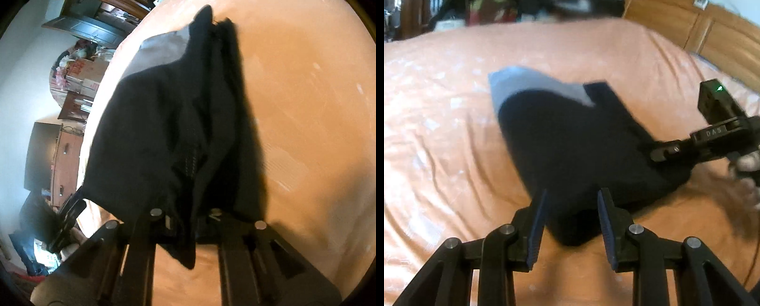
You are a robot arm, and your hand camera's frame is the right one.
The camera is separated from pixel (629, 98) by 509 mm.
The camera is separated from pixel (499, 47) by 640 mm.
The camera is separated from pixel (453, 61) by 513 mm.
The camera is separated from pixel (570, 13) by 1198 mm.
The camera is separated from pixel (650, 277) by 52 mm.
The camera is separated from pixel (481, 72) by 482 mm.
